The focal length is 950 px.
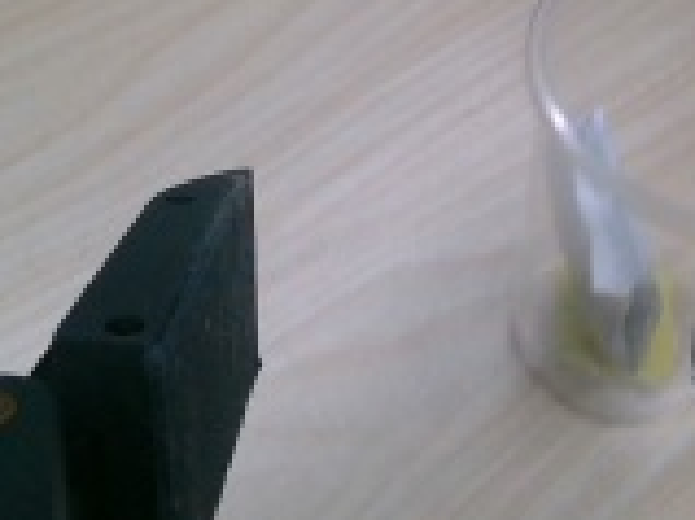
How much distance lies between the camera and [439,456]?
21.8cm

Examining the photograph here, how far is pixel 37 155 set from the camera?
26.5 centimetres

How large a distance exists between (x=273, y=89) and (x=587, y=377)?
0.122 meters

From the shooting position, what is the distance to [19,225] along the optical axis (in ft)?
0.828

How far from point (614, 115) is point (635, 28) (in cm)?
3.9

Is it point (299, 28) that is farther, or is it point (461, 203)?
point (299, 28)

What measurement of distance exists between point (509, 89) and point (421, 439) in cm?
11.1

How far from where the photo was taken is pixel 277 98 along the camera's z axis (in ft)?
0.902

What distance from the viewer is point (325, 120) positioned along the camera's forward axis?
0.270 m

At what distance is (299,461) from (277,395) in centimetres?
1.7

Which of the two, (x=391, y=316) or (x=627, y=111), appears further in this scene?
(x=627, y=111)

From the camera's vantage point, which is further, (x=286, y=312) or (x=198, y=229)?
(x=286, y=312)

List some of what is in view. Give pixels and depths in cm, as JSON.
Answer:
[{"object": "sachet", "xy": [609, 251], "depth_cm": 18.0}]

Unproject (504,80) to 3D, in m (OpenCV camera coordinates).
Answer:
(0.047, -0.053, 0.278)

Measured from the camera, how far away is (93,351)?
75 millimetres

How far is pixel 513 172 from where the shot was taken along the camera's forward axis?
0.851 ft

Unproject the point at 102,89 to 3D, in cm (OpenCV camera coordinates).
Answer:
(-7.0, -5.0, 27.7)

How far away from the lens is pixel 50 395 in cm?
7.3
